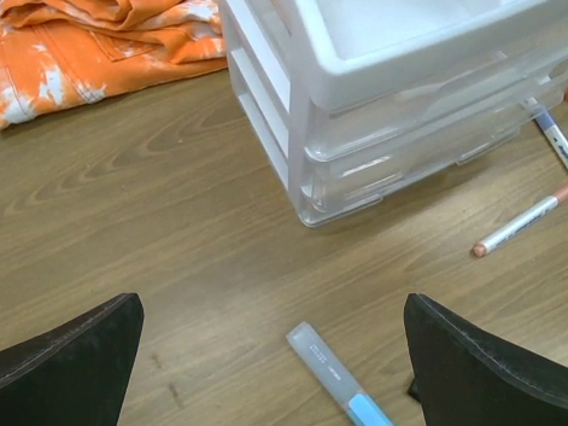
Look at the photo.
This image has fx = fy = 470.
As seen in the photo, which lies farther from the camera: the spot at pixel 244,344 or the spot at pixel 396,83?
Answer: the spot at pixel 244,344
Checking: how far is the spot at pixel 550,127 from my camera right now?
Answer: roughly 45.9 cm
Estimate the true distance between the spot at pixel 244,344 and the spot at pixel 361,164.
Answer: roughly 18.2 cm
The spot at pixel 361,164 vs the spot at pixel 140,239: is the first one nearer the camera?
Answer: yes
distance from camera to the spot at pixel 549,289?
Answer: roughly 41.6 cm
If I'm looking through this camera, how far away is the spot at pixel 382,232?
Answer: roughly 43.4 cm
